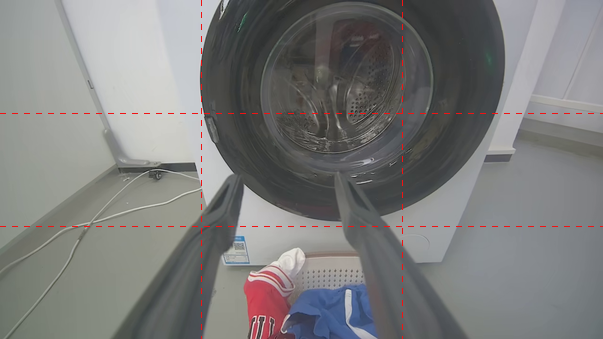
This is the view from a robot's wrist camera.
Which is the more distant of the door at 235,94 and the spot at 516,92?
The spot at 516,92

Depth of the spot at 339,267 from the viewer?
Approximately 53.9cm

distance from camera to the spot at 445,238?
Approximately 58.2cm

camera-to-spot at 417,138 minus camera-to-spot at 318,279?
Approximately -12.2cm

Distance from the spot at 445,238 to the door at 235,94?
Approximately 60.7cm

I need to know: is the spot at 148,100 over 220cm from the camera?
No

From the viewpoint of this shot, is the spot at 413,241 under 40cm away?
No

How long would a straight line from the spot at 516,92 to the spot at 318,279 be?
Approximately 114.8cm

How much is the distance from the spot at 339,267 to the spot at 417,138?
Approximately 33.7cm

